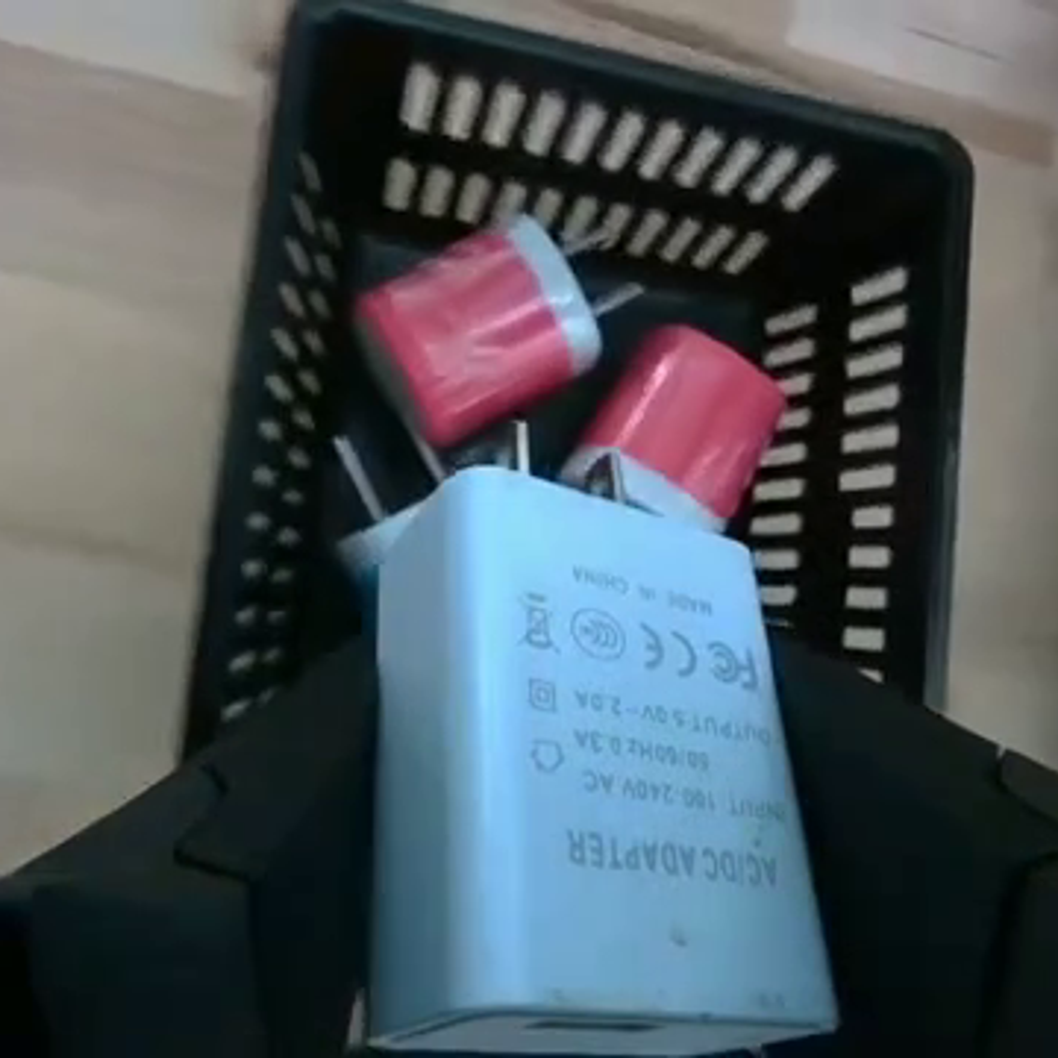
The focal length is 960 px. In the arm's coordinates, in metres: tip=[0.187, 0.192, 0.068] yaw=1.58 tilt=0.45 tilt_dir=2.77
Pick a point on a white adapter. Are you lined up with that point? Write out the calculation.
White adapter: pixel (598, 927)
Spot straight below the gripper: (590, 686)
Gap right in the image ~ -0.008 m
Gap up in the image ~ -0.016 m
Image right, in the arm's axes = (cos(yaw), sin(yaw)) = (cos(1.58), sin(1.58)) = (-0.009, 1.000)
Image up, in the arm's axes = (-sin(yaw), cos(yaw)) = (-1.000, -0.009)
Move = gap right * image right + gap up * image up = -0.008 * (-0.009, 1.000) + (-0.016) * (-1.000, -0.009) = (0.016, -0.008) m
New position = tip + move = (0.187, 0.192) + (0.016, -0.008) = (0.203, 0.184) m
Length of the move = sqrt(0.016**2 + (-0.008)**2) = 0.018 m
Lined up (within 0.02 m)? 0.018 < 0.02, so yes
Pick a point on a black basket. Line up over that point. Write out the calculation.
Black basket: pixel (780, 207)
Spot straight below the gripper: (590, 686)
Gap right in the image ~ 0.051 m
Gap up in the image ~ 0.080 m
Image right, in the arm's axes = (cos(yaw), sin(yaw)) = (cos(1.58), sin(1.58)) = (-0.009, 1.000)
Image up, in the arm's axes = (-sin(yaw), cos(yaw)) = (-1.000, -0.009)
Move = gap right * image right + gap up * image up = 0.051 * (-0.009, 1.000) + 0.080 * (-1.000, -0.009) = (-0.080, 0.050) m
New position = tip + move = (0.187, 0.192) + (-0.080, 0.050) = (0.107, 0.242) m
Length of the move = sqrt((-0.080)**2 + 0.050**2) = 0.094 m
Already lined up (within 0.02 m)? 0.094 >= 0.02, so no
